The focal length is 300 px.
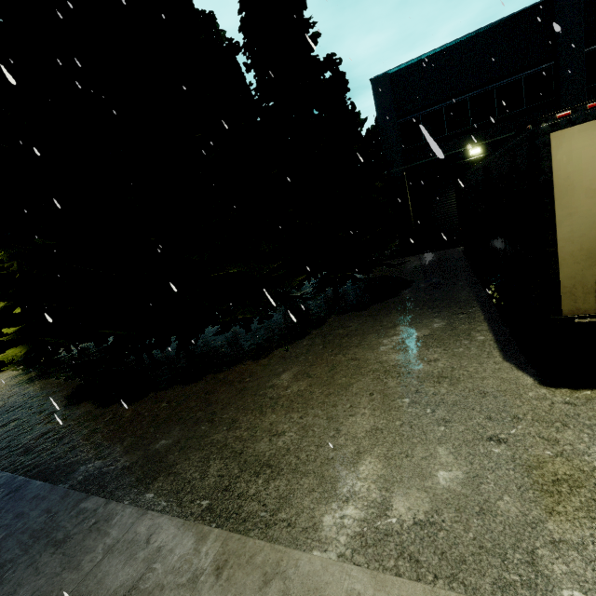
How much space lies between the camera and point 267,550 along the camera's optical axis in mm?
2926

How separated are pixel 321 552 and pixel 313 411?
237cm

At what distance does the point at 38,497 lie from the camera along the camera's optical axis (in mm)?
4590

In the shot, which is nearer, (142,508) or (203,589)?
(203,589)

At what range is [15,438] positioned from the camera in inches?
285

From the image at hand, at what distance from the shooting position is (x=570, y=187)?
3.49m

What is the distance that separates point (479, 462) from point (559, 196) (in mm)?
3289

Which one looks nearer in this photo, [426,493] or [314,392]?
[426,493]

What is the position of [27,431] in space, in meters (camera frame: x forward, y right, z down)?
(7.42, -6.74, 3.33)

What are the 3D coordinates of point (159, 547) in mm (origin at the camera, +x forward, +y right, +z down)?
(3260, -1513, 2725)

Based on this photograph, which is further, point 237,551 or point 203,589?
point 237,551

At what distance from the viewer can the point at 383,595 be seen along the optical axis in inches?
92.8

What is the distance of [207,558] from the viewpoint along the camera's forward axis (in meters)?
3.01

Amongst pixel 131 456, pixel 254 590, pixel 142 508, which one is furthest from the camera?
pixel 131 456

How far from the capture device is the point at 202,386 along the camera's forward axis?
24.5ft

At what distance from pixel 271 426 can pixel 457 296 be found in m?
7.06

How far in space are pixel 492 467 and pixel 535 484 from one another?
1.29ft

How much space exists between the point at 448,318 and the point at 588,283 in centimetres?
407

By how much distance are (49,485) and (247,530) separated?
12.3 feet

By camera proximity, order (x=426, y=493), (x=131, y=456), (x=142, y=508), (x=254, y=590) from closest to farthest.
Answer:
1. (x=254, y=590)
2. (x=426, y=493)
3. (x=142, y=508)
4. (x=131, y=456)

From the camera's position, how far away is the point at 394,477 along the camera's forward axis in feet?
11.7

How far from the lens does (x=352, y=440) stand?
4.33m

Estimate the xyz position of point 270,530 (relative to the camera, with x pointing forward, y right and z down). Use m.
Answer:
(3.30, -0.30, 2.57)
